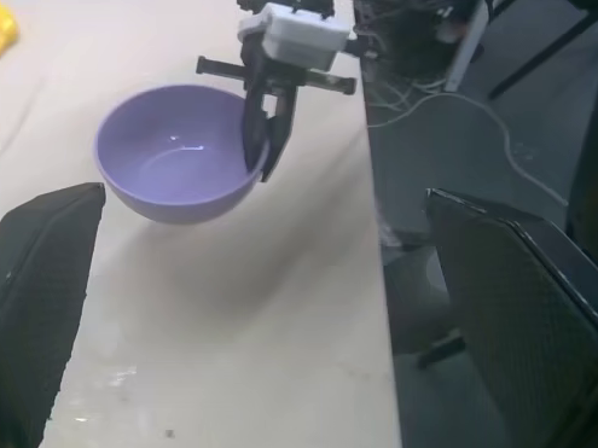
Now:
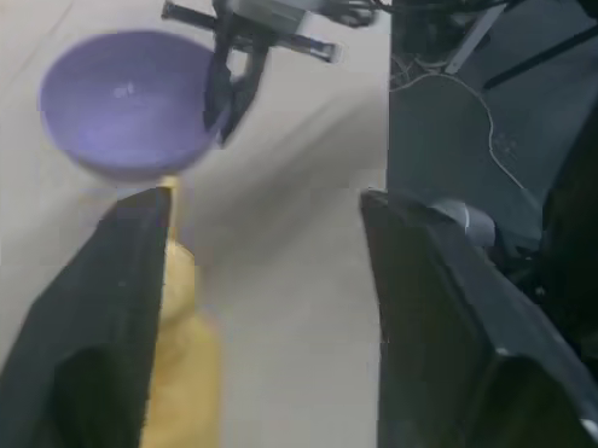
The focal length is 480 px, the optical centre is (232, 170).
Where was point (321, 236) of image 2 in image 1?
[312, 313]
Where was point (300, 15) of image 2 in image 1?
moved
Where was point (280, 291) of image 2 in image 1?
[273, 389]
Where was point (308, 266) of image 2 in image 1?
[301, 352]
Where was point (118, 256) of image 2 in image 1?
on the gripper
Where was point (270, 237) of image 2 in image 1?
[254, 325]
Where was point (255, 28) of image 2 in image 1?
moved
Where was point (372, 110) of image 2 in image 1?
[350, 159]
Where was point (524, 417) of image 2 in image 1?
on the gripper
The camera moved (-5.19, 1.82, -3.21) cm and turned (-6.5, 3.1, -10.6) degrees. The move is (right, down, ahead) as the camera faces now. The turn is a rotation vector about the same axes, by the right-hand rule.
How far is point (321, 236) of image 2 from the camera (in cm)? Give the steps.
In image 1: (312, 313)
Lens distortion: small
Without the rotation = (312, 313) rotated by (6.5, -3.1, 10.6) degrees = (262, 264)
Disparity in x = 262 - 321 = -59 px
Pixels from centre = 262 - 232 = 30 px
Depth = (focal length * move right - pixels from centre * move ahead) / disparity = (480 * (-5.19) - 30 * (-3.21)) / (-59) = (-2491.2 - (-96.3)) / (-59) = -2394.9 / (-59) = 40.6 cm
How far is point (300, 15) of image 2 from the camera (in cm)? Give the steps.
In image 1: it moved, so can't triangulate
Estimated depth ~ 27.4 cm
